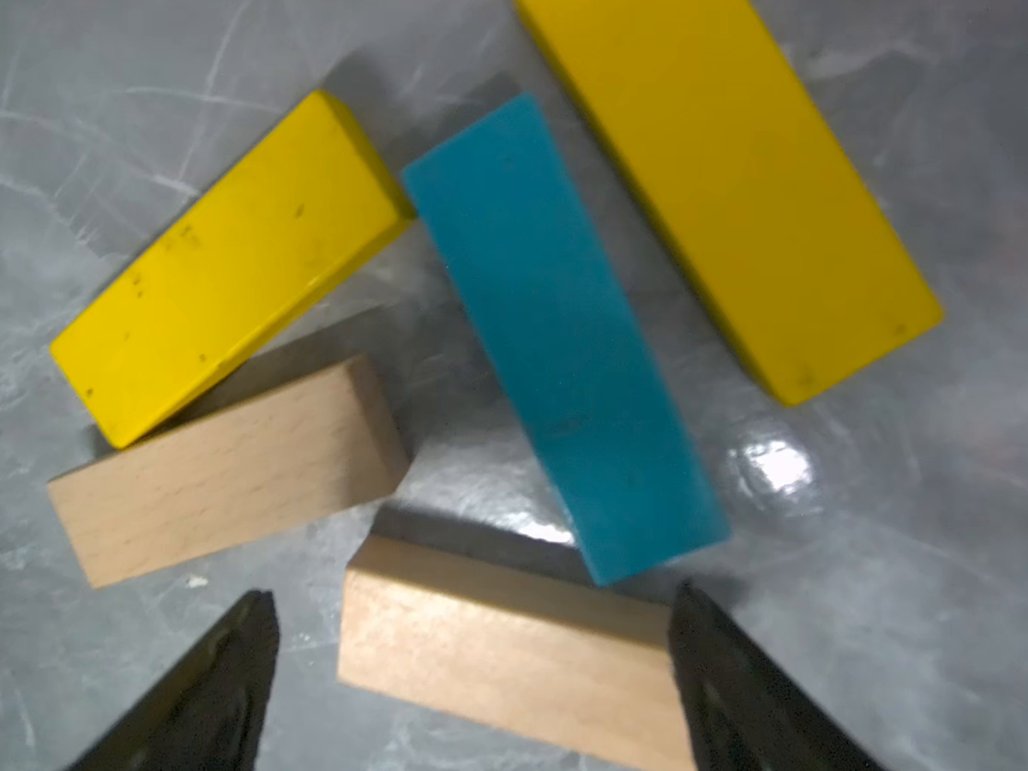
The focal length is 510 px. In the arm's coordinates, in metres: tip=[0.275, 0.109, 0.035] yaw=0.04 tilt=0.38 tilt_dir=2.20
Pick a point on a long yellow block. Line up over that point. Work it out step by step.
Long yellow block: at (639, 16)
Where the gripper would land: (480, 533)
Error right in the picture: about 0.028 m
Error up in the picture: about 0.103 m
Picture right, in the arm's axes = (cos(yaw), sin(yaw)) = (cos(0.04), sin(0.04)) = (0.999, 0.040)
Picture up, in the arm's axes = (-sin(yaw), cos(yaw)) = (-0.040, 0.999)
Move = error right * picture right + error up * picture up = 0.028 * (0.999, 0.040) + 0.103 * (-0.040, 0.999) = (0.024, 0.104) m
New position = tip + move = (0.275, 0.109) + (0.024, 0.104) = (0.299, 0.213) m
Distance to move = sqrt(0.024^2 + 0.104^2) = 0.107 m
Lined up to begin with (within 0.02 m)? 0.107 >= 0.02, so no
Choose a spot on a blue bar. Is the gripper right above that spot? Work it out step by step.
Blue bar: at (493, 192)
Where the gripper would land: (480, 533)
Error right in the picture: about 0.003 m
Error up in the picture: about 0.075 m
Picture right, in the arm's axes = (cos(yaw), sin(yaw)) = (cos(0.04), sin(0.04)) = (0.999, 0.040)
Picture up, in the arm's axes = (-sin(yaw), cos(yaw)) = (-0.040, 0.999)
Move = error right * picture right + error up * picture up = 0.003 * (0.999, 0.040) + 0.075 * (-0.040, 0.999) = (0.000, 0.075) m
New position = tip + move = (0.275, 0.109) + (0.000, 0.075) = (0.275, 0.184) m
Distance to move = sqrt(0.000^2 + 0.075^2) = 0.075 m
Lined up (within 0.02 m)? 0.075 >= 0.02, so no
